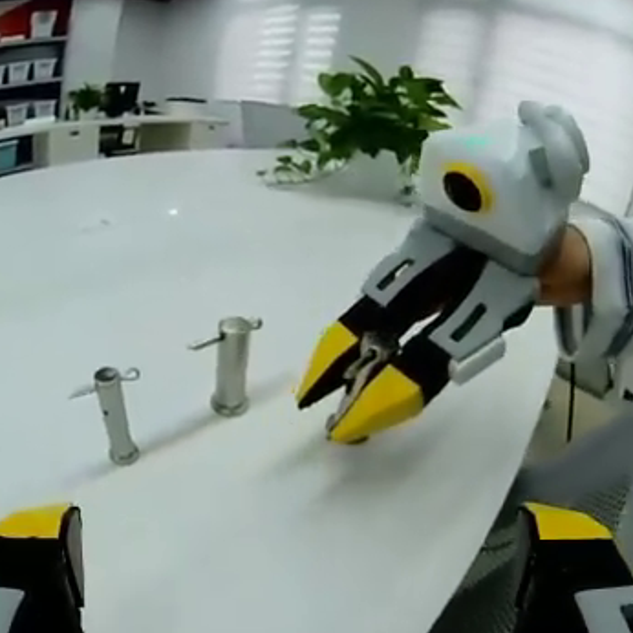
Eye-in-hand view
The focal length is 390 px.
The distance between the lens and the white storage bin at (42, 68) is 3031 mm.
